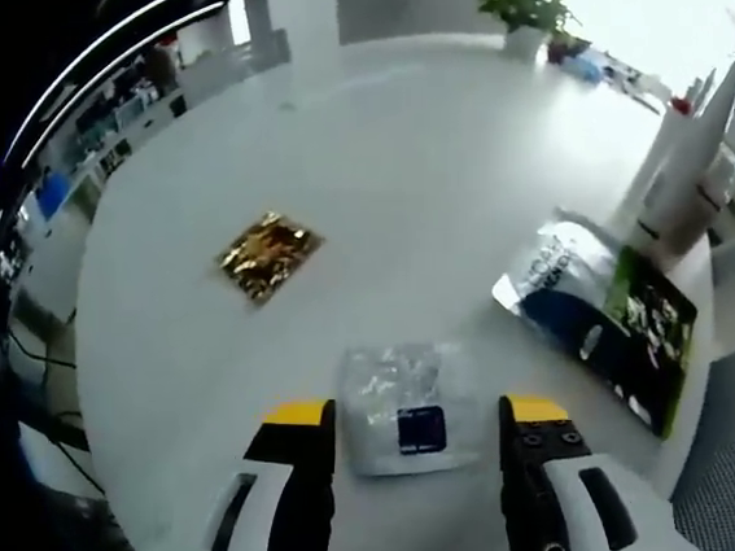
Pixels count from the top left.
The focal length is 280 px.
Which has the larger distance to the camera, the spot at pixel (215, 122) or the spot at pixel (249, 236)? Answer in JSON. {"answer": "spot at pixel (215, 122)"}
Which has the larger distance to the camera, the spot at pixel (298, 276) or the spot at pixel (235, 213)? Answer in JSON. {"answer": "spot at pixel (235, 213)"}
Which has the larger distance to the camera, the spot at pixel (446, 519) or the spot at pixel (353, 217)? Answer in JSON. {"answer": "spot at pixel (353, 217)"}
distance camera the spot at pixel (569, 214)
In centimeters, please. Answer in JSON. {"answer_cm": 16.8}
